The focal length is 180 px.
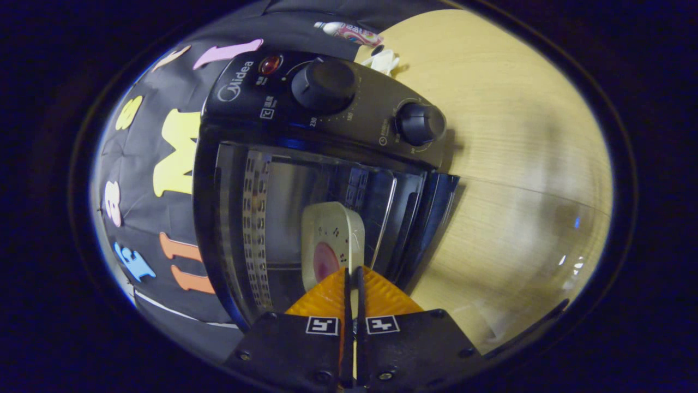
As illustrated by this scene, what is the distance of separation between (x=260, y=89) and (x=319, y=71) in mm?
32

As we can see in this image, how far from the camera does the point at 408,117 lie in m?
0.103

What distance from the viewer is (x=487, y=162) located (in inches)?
4.75

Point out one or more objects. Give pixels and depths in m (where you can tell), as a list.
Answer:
- plate (332,240): 0.181 m
- counter (518,136)
- glass door (401,227)
- electric oven (306,164)

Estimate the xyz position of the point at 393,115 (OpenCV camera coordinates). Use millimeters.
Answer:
(29, -66, 104)

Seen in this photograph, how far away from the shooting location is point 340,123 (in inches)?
3.56

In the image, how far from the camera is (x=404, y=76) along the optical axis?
0.695 ft

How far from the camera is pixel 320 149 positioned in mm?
99

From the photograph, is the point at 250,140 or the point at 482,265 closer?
the point at 250,140

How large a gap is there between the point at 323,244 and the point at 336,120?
0.158m

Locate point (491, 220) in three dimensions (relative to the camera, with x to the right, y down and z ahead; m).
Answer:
(0.125, 0.021, 0.115)

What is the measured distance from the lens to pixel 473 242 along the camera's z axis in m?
0.128

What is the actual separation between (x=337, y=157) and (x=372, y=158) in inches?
0.97

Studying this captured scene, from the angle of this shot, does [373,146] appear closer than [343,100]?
No

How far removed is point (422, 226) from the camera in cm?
15.0

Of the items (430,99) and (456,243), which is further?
(430,99)

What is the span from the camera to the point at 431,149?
0.130m

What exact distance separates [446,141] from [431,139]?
78 millimetres
